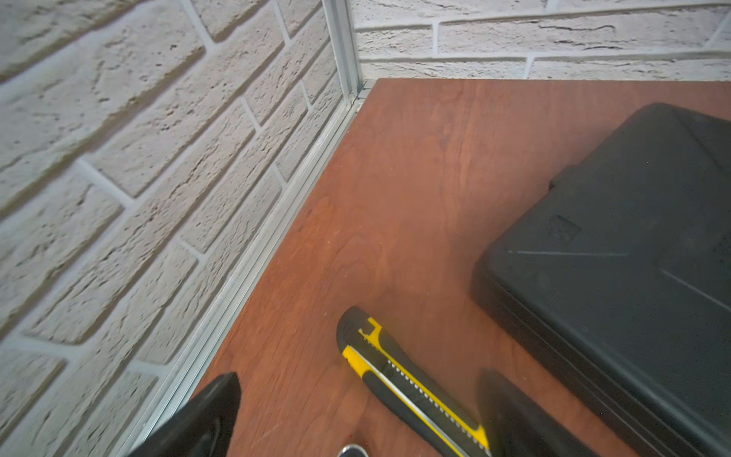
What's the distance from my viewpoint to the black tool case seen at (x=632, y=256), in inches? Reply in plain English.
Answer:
The black tool case seen at (x=632, y=256) lies at roughly 6.4 inches from the camera.
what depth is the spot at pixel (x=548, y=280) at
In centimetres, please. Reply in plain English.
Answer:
Relative to the camera, the spot at pixel (x=548, y=280) sits at a depth of 16.5 centimetres.
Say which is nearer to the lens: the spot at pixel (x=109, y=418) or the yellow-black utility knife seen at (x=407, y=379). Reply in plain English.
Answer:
When the spot at pixel (x=109, y=418) and the yellow-black utility knife seen at (x=407, y=379) are compared by distance to the camera, the closer is the yellow-black utility knife seen at (x=407, y=379).
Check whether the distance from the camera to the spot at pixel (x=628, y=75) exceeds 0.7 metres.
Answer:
No
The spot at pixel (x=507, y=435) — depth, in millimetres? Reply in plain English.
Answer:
Looking through the camera, the spot at pixel (x=507, y=435) is about 77 millimetres away.
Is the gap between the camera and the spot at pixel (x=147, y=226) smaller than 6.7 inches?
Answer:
No
